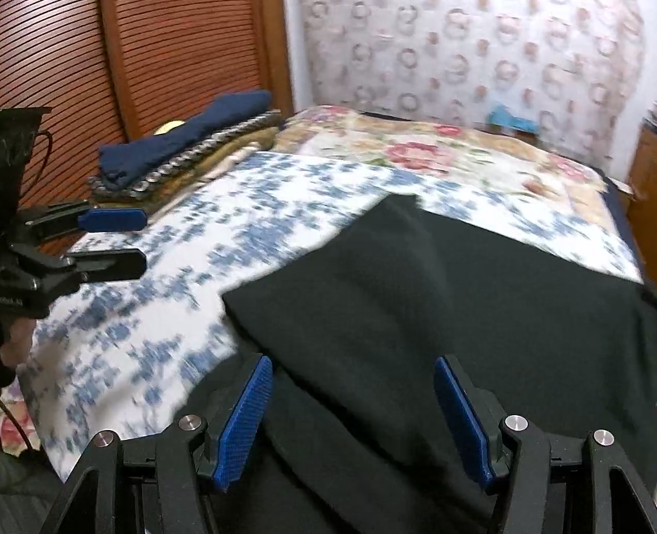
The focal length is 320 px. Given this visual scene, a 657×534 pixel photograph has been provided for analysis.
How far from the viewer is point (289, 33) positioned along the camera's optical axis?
180.0cm

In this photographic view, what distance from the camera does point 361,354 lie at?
17.0cm

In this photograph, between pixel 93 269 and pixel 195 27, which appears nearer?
pixel 93 269

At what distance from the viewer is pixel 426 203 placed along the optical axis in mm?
317

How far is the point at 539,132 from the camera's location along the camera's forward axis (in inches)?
57.15

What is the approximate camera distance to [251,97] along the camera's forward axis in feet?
1.494

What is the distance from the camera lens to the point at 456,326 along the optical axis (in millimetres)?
181

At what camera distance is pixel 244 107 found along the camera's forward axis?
0.444m

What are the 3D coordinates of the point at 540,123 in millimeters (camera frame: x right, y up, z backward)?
(1216, 865, -1456)

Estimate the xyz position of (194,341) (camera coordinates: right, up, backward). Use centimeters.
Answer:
(-10.0, -5.4, -22.0)

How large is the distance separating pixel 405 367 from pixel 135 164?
1.288ft

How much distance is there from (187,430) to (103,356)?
204mm

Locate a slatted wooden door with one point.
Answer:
(97, 30)

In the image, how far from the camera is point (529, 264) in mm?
215

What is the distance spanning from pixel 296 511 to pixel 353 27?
7.421ft

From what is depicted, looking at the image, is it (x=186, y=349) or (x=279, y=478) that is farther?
(x=186, y=349)

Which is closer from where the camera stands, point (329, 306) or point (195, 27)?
point (329, 306)
